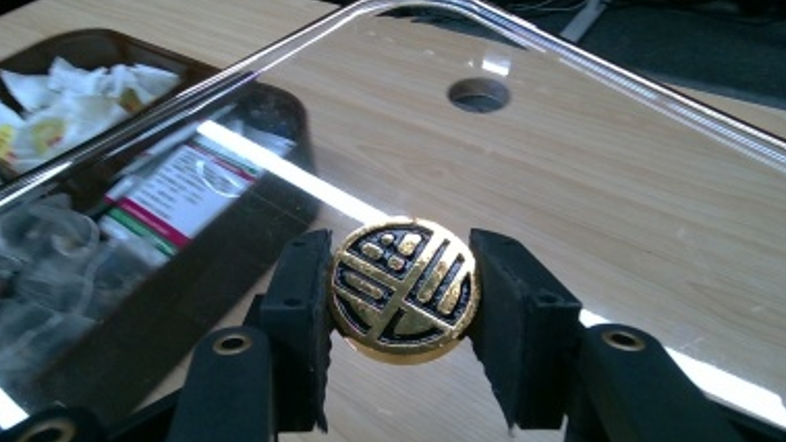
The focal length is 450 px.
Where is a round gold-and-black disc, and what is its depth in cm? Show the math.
Location: (405, 287)
Endpoints: (330, 290), (478, 290)
Span in pixels = 478 - 330 = 148 px
Real span: about 2.8 cm
Distance = focal length * real span / span in pixels = 450 * 2.8 / 148 = 8.5 cm
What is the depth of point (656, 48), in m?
1.632
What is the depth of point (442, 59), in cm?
40.1
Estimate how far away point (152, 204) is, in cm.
23.7
